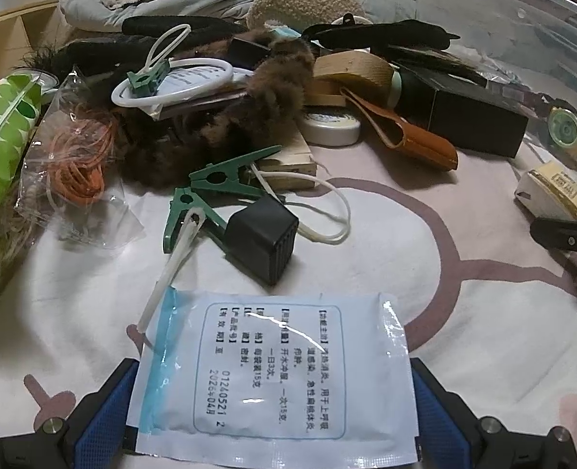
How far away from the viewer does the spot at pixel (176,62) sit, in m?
Approx. 0.190 m.
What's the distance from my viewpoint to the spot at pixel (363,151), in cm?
Approx. 19.9 cm.
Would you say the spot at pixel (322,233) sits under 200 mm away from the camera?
Yep.
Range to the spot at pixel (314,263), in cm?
Approx. 12.8 cm.
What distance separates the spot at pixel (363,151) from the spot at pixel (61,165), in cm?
Approx. 18.6 cm.
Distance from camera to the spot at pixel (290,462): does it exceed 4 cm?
Yep.
